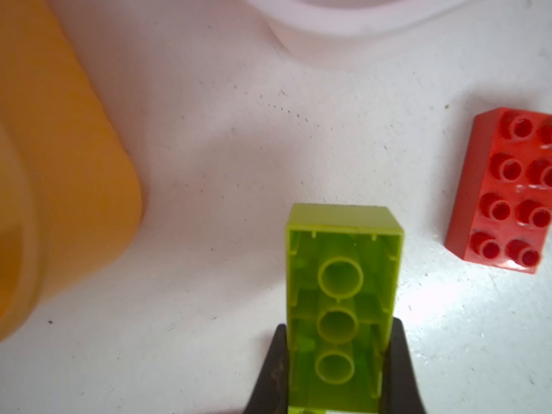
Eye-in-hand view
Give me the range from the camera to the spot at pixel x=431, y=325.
~13.0 cm
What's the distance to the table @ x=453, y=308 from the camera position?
~12.6 cm
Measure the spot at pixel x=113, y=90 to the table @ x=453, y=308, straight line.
~21.9 cm
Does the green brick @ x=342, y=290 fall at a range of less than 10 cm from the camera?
Yes
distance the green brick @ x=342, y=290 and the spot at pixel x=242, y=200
~8.3 cm
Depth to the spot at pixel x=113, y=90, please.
~14.9 cm
